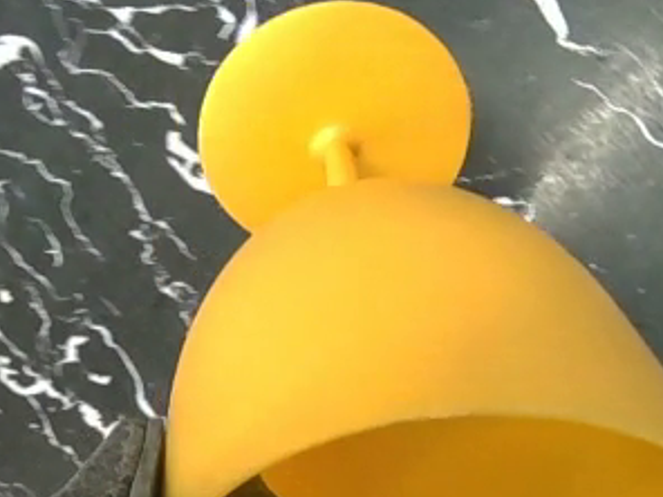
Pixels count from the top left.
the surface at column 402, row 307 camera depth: 4 inches
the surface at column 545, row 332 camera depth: 4 inches
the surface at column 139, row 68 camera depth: 16 inches
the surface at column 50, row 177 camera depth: 17 inches
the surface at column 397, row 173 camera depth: 10 inches
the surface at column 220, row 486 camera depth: 4 inches
